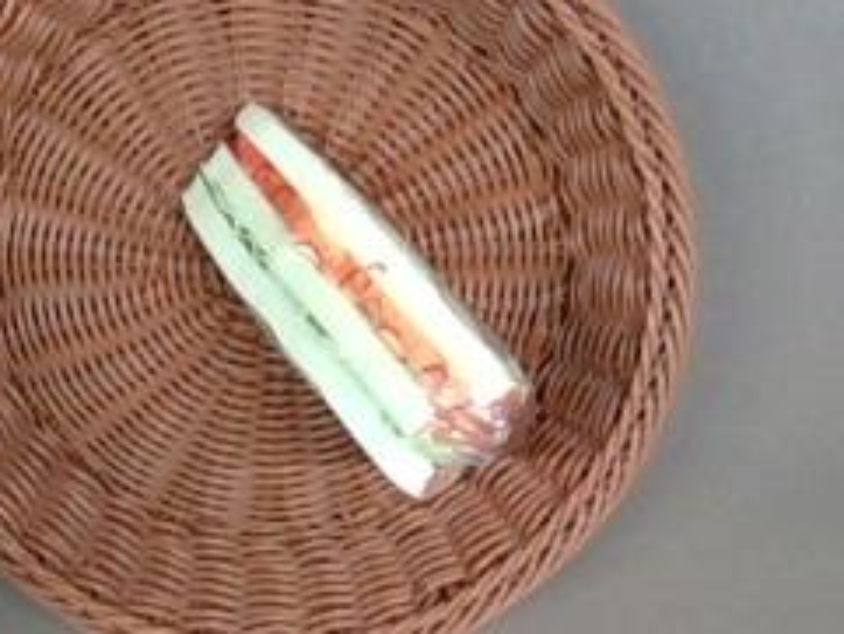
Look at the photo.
Which object, the sandwich at (355, 302) or the basket at (43, 376), has more distance to the camera? Answer: the basket
I need the width of the sandwich at (355, 302). In inches, please. Round it. Answer: about 2 in
What is the Euclidean distance between the sandwich at (355, 302) and the basket at (43, 376) in inches? Round it. Answer: about 6 in
